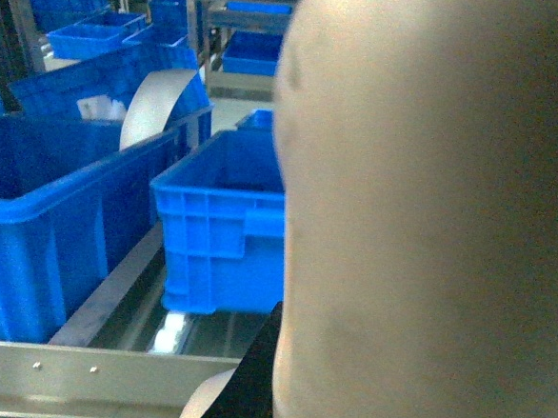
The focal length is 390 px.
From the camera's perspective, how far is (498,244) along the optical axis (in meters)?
0.04

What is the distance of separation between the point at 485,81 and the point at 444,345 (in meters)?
0.03

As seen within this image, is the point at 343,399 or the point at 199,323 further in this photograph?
the point at 199,323

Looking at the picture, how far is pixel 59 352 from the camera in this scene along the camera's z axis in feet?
1.30

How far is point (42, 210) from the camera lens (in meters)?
0.36

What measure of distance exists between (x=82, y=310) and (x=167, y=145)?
361 millimetres

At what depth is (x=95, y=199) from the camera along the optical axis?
47.5 centimetres

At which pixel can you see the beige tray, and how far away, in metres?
(437, 213), 0.046 metres

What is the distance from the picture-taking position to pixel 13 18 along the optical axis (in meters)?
0.86

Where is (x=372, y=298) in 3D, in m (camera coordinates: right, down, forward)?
(0.013, 0.012, 0.053)

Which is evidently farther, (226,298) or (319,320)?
(226,298)

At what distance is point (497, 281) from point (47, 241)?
44.7 cm

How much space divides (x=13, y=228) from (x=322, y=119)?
0.40 meters

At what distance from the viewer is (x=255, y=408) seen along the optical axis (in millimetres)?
69

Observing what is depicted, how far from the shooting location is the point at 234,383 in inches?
2.88

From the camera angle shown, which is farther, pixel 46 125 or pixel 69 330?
pixel 46 125

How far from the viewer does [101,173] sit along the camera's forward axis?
474 millimetres

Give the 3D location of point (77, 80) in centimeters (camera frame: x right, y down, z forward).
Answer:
(-43.5, -27.9, 85.1)
